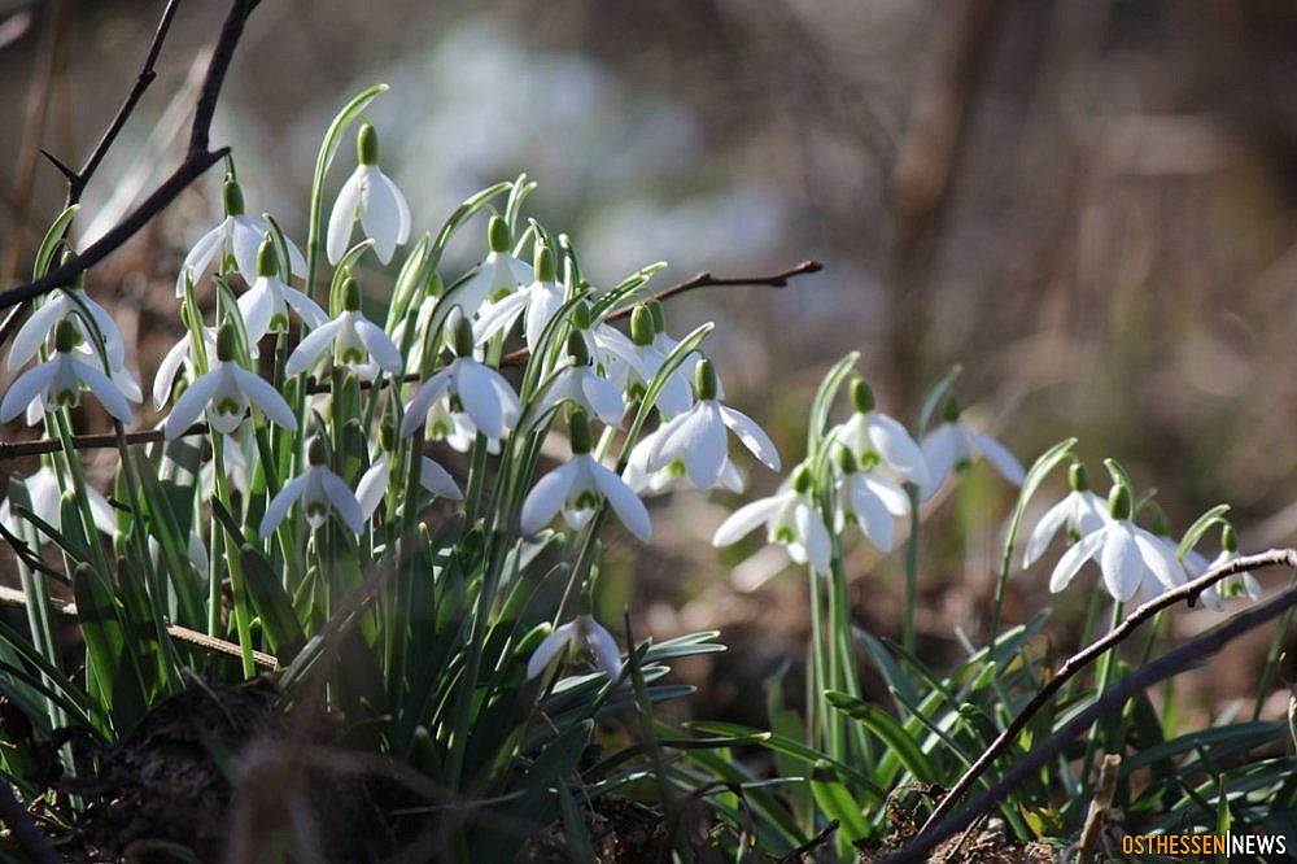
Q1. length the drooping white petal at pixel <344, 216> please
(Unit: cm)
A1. 2.0 centimetres

